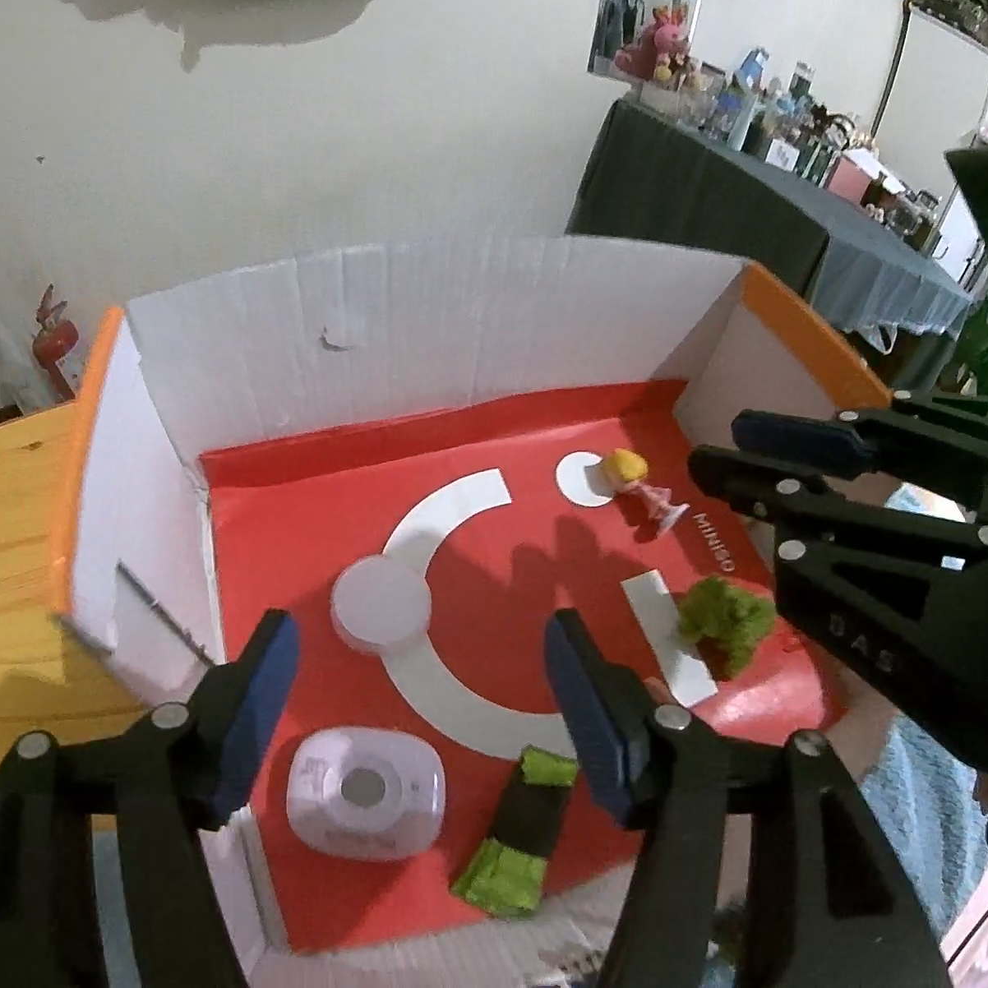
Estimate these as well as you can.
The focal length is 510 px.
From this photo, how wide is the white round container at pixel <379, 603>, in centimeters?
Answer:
3.8
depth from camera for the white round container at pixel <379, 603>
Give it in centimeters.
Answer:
18.7
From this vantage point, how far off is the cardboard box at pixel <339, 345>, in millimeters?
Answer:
185
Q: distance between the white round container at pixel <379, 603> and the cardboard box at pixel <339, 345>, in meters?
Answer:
0.099
